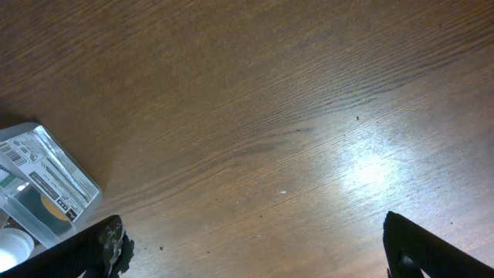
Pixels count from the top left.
depth reading for the label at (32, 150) ... 22.9 cm
lateral correction for the label ... left by 19.7 cm
